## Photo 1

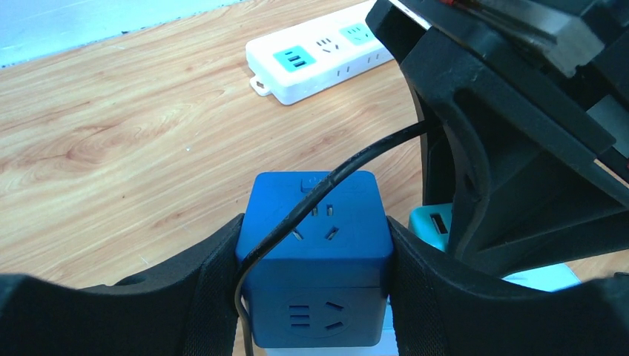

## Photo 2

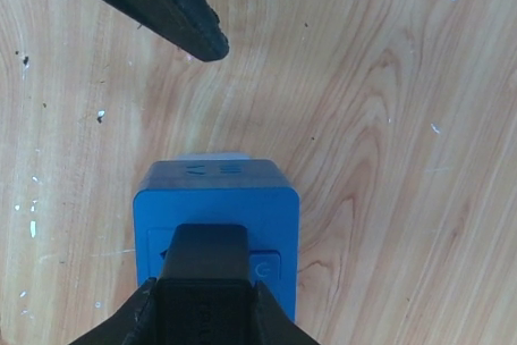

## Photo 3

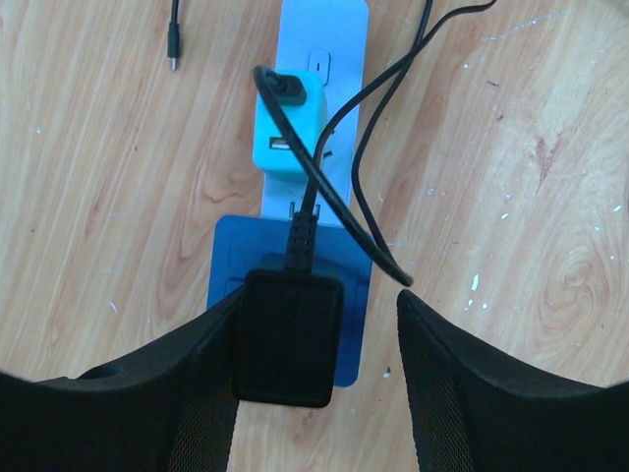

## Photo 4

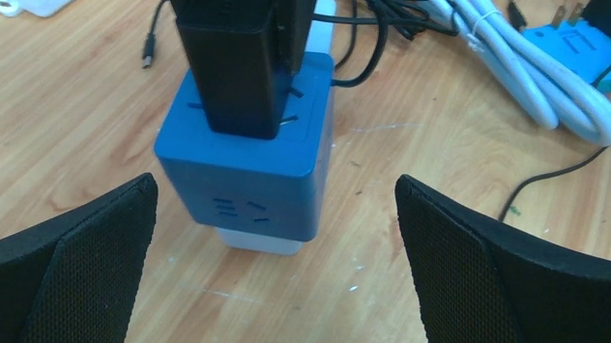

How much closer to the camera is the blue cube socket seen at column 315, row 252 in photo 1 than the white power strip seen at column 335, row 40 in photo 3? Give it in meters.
0.095 meters

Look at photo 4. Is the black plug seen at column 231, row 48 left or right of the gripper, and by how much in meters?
left by 0.012 meters

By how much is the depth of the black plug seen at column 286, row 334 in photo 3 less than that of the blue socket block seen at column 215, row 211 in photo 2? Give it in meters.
0.053 meters

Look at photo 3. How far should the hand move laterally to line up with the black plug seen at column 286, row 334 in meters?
left by 0.009 meters

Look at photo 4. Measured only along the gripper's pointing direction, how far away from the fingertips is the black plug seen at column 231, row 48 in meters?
about 0.008 meters

